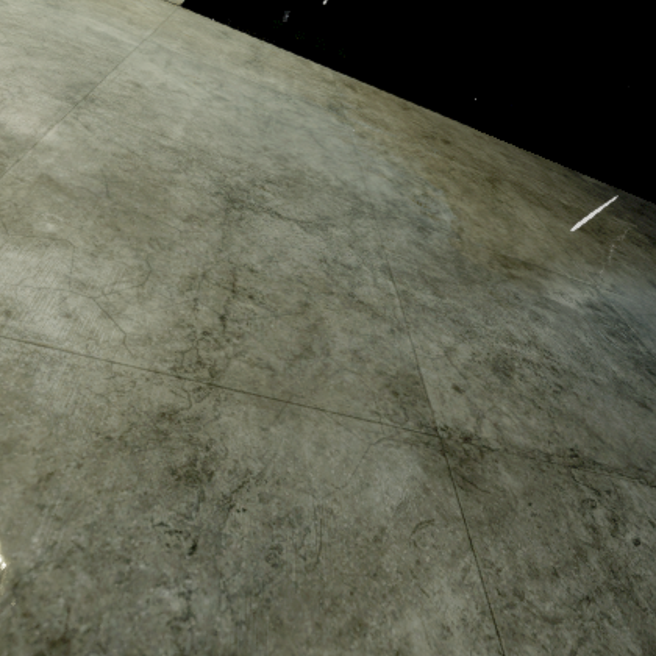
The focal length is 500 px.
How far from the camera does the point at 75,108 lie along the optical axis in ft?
6.04

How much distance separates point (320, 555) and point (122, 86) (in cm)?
214

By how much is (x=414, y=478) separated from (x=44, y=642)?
0.75 meters

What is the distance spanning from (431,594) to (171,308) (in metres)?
0.85

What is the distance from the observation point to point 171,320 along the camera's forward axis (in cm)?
120

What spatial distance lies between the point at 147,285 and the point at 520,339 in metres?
1.30

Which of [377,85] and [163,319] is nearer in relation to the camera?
[163,319]

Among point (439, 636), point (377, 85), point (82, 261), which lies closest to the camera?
point (439, 636)

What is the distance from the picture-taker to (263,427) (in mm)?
1068

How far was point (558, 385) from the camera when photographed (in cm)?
170

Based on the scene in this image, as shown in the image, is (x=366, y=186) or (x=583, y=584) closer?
(x=583, y=584)

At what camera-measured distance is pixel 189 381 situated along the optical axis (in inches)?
42.5

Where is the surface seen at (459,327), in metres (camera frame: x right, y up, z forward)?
(0.45, 0.00, 1.74)

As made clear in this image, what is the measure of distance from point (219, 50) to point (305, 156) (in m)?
1.44

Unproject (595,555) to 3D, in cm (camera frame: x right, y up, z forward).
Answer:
(61, -52, 118)

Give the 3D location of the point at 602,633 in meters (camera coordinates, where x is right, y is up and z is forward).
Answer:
(0.55, -0.61, 1.03)

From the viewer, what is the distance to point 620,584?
1.14 metres

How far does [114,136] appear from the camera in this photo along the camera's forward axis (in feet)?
5.88

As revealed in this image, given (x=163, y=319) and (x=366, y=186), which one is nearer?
(x=163, y=319)

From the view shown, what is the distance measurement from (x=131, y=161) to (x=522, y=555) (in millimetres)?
1648

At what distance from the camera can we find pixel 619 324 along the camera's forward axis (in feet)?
7.66

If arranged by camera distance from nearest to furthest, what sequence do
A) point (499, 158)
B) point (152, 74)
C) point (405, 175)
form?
point (152, 74) < point (405, 175) < point (499, 158)

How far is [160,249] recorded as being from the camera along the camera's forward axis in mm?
1395
